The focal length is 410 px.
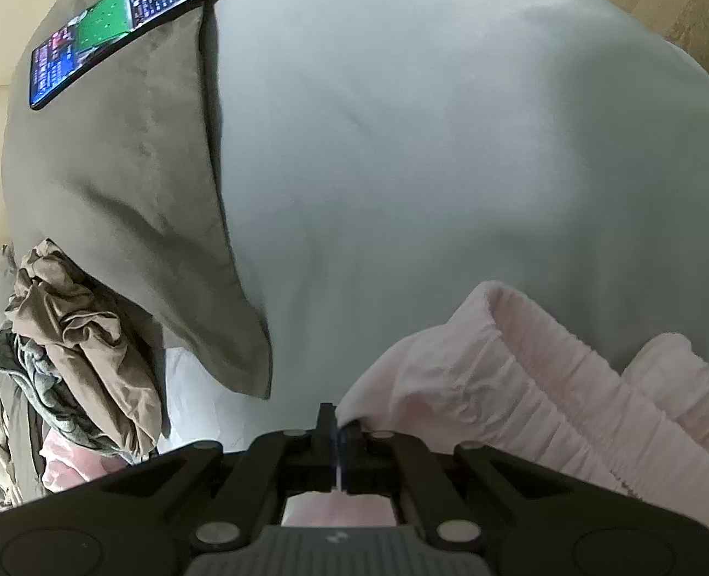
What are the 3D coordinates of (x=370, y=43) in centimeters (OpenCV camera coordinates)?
(0.8, -10.9, 15.8)

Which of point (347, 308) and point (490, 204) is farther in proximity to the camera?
point (347, 308)

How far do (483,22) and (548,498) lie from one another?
0.16 meters

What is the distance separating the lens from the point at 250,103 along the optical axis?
8.20 inches

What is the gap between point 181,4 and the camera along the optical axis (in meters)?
0.21

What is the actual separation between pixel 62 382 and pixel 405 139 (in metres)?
0.36

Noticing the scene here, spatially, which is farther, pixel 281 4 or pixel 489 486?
pixel 281 4

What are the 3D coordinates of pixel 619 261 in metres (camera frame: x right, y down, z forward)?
(0.085, -0.010, 0.111)

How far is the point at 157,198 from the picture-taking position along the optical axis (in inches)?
8.40

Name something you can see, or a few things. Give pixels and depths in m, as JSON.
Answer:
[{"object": "lit phone", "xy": [111, 30], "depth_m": 0.206}]

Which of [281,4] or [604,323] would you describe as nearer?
[604,323]

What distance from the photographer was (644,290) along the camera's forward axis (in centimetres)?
10.6

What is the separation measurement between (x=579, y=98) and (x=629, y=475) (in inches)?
4.73

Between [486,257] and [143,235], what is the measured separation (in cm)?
18.4

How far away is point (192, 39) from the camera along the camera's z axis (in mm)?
212

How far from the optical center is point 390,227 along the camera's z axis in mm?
164

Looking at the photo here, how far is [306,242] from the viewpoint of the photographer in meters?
0.19

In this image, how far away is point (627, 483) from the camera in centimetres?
9.0
